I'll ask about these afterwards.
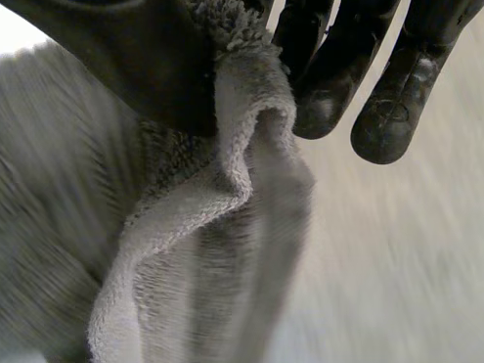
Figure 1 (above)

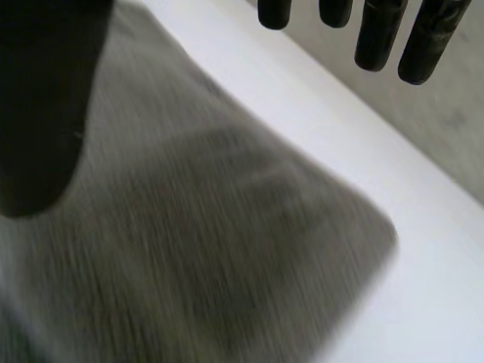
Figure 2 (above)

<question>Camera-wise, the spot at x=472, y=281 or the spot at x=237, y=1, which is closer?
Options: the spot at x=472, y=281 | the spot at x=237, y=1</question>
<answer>the spot at x=472, y=281</answer>
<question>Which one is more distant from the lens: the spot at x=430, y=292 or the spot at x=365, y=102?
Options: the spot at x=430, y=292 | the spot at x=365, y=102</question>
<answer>the spot at x=365, y=102</answer>
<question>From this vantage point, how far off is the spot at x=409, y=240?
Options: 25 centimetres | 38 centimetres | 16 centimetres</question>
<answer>38 centimetres</answer>
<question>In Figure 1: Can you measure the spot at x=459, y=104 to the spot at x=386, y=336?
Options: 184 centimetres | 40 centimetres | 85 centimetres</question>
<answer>40 centimetres</answer>
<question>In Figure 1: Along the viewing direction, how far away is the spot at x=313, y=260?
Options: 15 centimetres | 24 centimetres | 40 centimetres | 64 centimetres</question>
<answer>64 centimetres</answer>
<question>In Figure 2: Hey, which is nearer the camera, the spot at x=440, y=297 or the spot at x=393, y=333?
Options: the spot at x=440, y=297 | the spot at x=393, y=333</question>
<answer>the spot at x=393, y=333</answer>
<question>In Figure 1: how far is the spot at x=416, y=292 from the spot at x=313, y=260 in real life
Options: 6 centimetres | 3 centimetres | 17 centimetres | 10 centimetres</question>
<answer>17 centimetres</answer>
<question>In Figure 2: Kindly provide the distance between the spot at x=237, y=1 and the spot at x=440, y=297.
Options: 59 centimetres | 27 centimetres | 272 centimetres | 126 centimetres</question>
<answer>59 centimetres</answer>
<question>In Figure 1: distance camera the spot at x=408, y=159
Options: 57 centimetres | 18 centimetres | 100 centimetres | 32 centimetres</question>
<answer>57 centimetres</answer>
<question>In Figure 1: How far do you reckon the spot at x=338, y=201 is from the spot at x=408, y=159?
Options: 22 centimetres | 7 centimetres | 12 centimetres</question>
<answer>12 centimetres</answer>
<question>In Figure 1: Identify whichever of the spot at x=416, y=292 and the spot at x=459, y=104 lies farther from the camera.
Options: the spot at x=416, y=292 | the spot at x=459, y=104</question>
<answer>the spot at x=416, y=292</answer>
